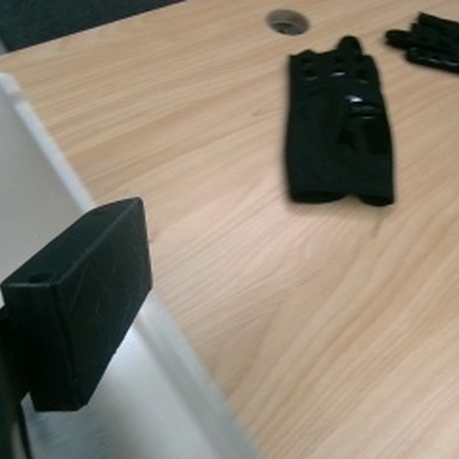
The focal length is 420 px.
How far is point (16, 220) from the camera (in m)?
0.24
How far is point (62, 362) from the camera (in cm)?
6.7
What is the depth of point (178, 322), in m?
0.28
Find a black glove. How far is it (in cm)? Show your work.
Location: (339, 138)
Endpoints: (287, 121), (387, 121)
Size in pixels = 387 - 287 = 100 px
Actual size ≈ 9.5 cm
Distance from the camera = focal length · actual size / size in pixels = 420 · 9.5 / 100 = 39.9 cm
